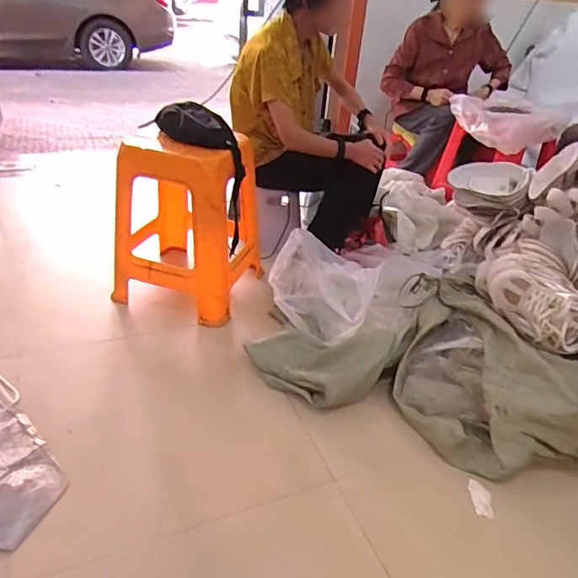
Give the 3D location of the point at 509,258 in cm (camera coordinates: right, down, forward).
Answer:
(58.7, -8.2, 128.7)

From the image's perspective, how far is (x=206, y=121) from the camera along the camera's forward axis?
53.89 inches

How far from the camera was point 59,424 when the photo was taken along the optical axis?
113.2 cm

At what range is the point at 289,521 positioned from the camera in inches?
37.51

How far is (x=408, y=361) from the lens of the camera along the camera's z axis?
1.254m

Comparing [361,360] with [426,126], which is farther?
[426,126]

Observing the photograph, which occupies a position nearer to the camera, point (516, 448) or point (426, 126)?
point (516, 448)

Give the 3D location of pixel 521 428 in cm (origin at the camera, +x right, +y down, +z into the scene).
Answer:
(49.4, 29.7, 102.8)

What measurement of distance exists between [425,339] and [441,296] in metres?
0.149

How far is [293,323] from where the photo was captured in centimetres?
135.0

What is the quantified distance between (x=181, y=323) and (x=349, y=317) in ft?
1.633

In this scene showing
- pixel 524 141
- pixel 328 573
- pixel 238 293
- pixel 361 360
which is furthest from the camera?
pixel 524 141

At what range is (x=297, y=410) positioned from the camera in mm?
1179

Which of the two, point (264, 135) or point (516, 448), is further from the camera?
point (264, 135)

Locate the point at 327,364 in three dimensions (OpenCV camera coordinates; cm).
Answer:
(9.7, 19.2, 122.9)

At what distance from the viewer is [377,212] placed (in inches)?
77.53

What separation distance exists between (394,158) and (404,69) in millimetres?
516

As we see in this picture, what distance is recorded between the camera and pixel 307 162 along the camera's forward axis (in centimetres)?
182.5

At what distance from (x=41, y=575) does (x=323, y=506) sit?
1.705ft

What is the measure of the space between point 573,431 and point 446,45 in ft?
6.557

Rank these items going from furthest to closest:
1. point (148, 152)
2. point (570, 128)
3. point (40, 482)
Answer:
point (570, 128), point (148, 152), point (40, 482)

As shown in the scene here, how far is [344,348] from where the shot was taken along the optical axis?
1.257 m

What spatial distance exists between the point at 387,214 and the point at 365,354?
94.0 centimetres
